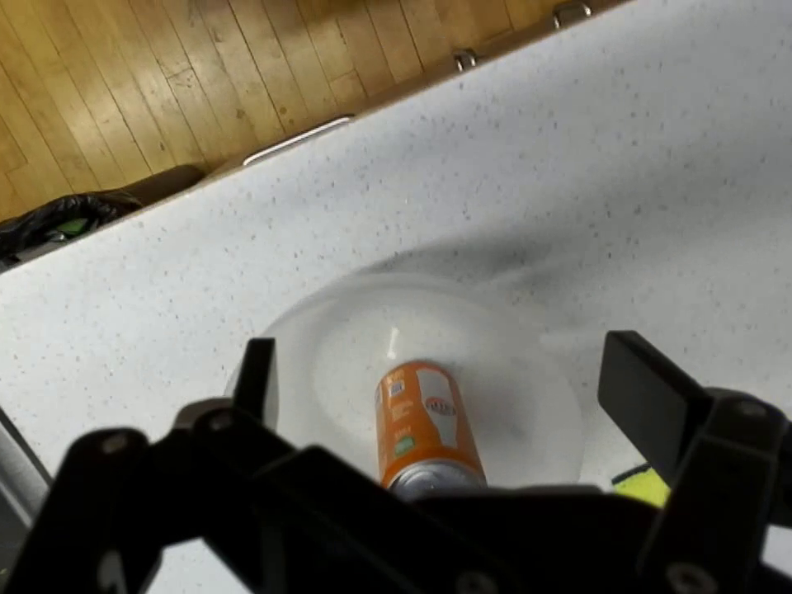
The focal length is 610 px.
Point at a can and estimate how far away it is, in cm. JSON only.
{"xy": [429, 454], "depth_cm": 29.6}
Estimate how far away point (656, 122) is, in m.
0.343
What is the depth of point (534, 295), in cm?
38.4
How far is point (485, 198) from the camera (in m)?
0.364
